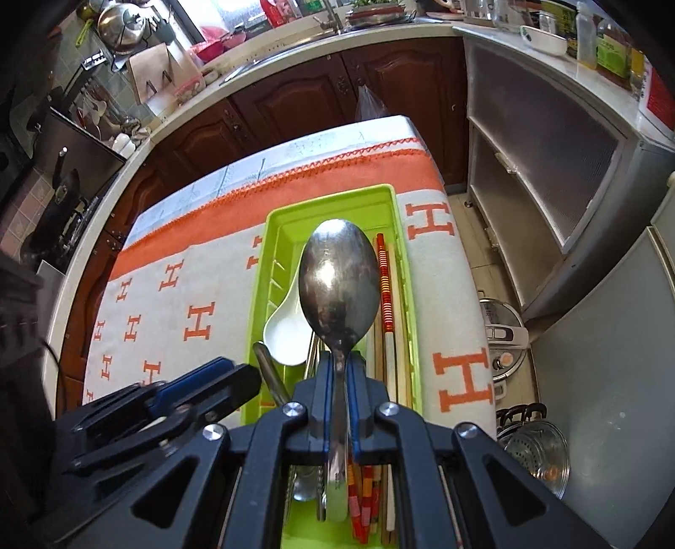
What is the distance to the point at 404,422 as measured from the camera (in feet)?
0.24

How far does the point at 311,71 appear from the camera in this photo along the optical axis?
0.55 meters

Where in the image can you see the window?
(236, 16)

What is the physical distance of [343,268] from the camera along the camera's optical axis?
118mm

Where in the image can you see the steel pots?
(122, 25)

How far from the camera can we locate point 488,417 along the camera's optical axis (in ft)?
0.48

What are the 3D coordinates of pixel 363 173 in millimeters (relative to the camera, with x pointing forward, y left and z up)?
(287, -31, 141)

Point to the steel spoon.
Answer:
[338,283]

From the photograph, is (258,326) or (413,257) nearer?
(258,326)

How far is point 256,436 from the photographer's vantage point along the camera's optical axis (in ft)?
0.21

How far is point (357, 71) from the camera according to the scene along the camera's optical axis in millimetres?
558

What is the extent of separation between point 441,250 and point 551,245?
1.500 ft

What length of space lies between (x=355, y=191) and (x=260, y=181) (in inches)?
8.09

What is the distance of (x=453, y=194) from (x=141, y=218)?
1171 millimetres

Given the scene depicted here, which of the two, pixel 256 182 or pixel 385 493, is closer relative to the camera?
pixel 385 493

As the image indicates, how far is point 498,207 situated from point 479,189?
0.15 m

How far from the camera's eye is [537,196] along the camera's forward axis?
0.42 metres

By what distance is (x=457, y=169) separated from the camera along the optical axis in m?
0.90

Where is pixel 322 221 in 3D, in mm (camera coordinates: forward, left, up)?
(238, 15, 66)

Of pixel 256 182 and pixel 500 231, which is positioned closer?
pixel 256 182
